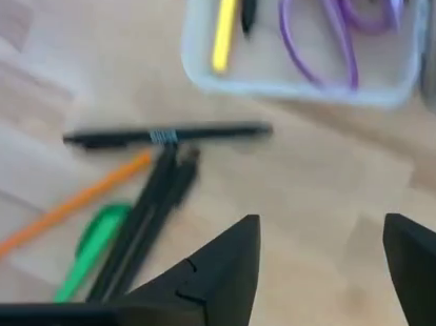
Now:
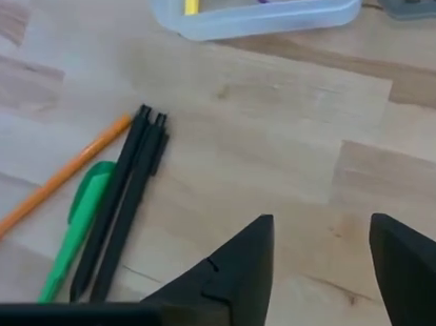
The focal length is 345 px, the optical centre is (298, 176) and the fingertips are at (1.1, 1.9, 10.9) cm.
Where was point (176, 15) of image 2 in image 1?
[204, 70]
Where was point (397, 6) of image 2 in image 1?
[434, 97]
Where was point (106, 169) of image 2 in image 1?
[119, 212]
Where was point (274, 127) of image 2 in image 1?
[295, 189]
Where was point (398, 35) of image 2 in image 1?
[432, 121]
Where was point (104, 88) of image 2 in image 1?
[117, 114]
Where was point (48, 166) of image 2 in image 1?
[54, 194]
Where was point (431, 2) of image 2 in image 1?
out of view
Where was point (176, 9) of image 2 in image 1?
[204, 64]
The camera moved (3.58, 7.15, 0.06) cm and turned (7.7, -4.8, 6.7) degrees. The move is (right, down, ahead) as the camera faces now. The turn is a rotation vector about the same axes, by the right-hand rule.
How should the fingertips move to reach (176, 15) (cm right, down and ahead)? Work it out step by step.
Match in image 1: (204, 70)
Lens distortion: small
Corrected for the turn = (204, 70) rotated by (-7.7, 4.8, -6.7) degrees = (228, 130)
Shift in y = 130 − 15 = 115 px
Pixels from centre = 130 − 176 = -46 px
Depth = (focal length × move down − pixels from centre × move ahead) / shift = (345 × 7.15 − (-46) × 0.06) / 115 = (2466.75 − (-2.76)) / 115 = 2469.51 / 115 = 21.5 cm
Right of the camera ≈ -7.7 cm
Down from the camera ≈ -10.2 cm
Offset = (right, down, depth) − fingertips = (-7.7, -10.2, 21.5) − (1.1, 1.9, 10.9) = (-8.8, -12.1, 10.6) cm
Between the fingers? no
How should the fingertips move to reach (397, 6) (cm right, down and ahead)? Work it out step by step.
Match in image 1: (434, 97)
Lens distortion: small
Corrected for the turn = (434, 97) rotated by (-7.7, 4.8, -6.7) degrees = (457, 126)
Shift in y = 126 − 6 = 120 px
Pixels from centre = 126 − 176 = -50 px
Depth = (focal length × move down − pixels from centre × move ahead) / shift = (345 × 7.15 − (-50) × 0.06) / 120 = (2466.75 − (-3)) / 120 = 2469.75 / 120 = 20.6 cm
Right of the camera ≈ 6.0 cm
Down from the camera ≈ -10.3 cm
Offset = (right, down, depth) − fingertips = (6.0, -10.3, 20.6) − (1.1, 1.9, 10.9) = (4.9, -12.2, 9.7) cm
Between the fingers? no
